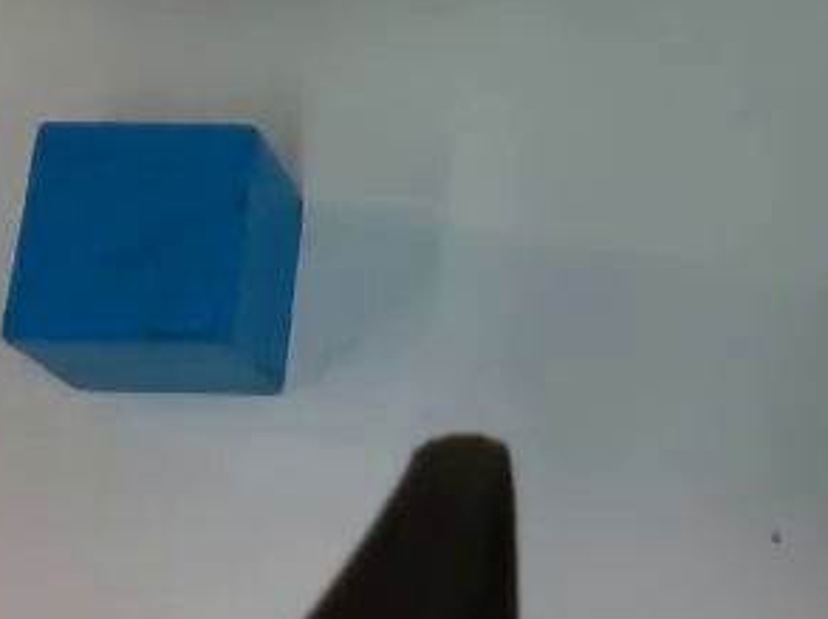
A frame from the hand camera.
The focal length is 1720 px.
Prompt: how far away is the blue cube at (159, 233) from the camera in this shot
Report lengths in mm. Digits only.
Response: 366

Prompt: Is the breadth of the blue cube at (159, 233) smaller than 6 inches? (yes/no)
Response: yes

